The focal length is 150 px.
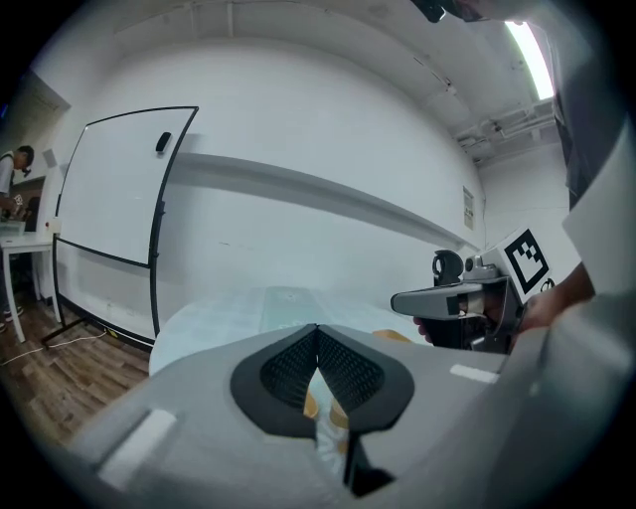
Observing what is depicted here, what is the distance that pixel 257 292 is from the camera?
804 mm

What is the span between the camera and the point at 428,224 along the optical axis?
4.401ft

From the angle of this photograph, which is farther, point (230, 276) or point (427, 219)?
point (427, 219)

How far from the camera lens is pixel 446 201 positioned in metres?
1.373

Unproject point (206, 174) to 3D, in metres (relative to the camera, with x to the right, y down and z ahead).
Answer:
(-0.749, -0.520, 0.807)

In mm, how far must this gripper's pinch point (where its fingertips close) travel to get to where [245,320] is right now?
507

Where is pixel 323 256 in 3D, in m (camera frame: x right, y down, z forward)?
(0.041, 0.038, 1.091)

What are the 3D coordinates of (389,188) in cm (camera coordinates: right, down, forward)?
(56.6, -50.4, 107.7)

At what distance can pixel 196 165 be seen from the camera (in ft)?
2.532

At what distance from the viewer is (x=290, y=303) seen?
0.739m

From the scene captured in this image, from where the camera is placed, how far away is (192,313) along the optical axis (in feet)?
1.394

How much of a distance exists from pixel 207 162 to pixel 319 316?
114.3cm

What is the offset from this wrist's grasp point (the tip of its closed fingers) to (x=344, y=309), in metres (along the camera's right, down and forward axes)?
(0.132, 0.254, 0.650)

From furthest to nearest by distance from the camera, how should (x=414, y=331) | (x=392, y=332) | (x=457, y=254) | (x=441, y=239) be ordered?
(x=441, y=239) → (x=457, y=254) → (x=414, y=331) → (x=392, y=332)

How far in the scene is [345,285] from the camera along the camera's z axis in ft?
3.809

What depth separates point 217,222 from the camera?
85.6cm

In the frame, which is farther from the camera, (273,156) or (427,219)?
(427,219)

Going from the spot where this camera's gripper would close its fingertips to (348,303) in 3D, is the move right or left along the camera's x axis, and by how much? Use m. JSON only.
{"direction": "right", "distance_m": 0.176}

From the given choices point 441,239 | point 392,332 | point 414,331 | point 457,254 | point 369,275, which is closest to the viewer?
point 392,332

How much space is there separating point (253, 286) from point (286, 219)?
50.9 cm

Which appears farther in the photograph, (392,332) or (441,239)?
(441,239)

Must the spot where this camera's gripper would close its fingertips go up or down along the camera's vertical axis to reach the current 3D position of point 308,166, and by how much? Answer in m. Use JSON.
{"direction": "up", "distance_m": 0.590}

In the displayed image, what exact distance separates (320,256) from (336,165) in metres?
0.649

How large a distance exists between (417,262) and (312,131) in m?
1.554

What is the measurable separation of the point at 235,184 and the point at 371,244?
1.121 metres

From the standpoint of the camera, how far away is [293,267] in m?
1.028

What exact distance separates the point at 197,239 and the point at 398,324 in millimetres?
1263
